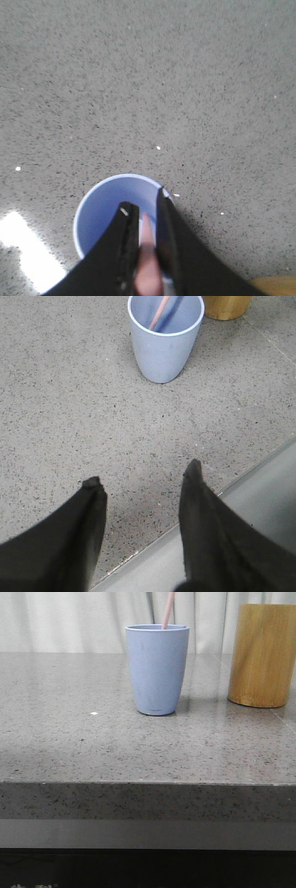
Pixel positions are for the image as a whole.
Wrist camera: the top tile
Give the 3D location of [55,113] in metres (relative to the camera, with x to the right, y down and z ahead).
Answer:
(-0.119, -0.044, 0.386)

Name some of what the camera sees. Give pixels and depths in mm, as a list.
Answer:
- chopstick [147,258]: 89 mm

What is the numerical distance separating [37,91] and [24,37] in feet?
0.327

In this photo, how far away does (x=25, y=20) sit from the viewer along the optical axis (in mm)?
448

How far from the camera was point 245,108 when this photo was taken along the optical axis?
0.402 m

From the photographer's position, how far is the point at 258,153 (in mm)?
376

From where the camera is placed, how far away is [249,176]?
363mm

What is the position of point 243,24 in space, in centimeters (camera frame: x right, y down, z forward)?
(14.5, -18.7, 46.3)

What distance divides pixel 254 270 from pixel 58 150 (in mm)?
253

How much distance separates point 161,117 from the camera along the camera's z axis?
39.1 centimetres

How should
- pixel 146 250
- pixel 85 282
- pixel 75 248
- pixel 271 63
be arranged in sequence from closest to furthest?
pixel 85 282, pixel 146 250, pixel 75 248, pixel 271 63

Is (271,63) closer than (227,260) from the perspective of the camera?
No

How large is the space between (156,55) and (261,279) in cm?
30.5

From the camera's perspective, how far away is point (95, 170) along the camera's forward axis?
35.7 cm

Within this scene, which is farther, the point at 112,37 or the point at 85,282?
the point at 112,37

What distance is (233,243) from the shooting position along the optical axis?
33.0 centimetres

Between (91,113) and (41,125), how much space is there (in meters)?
0.064

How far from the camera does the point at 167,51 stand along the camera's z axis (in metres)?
0.436
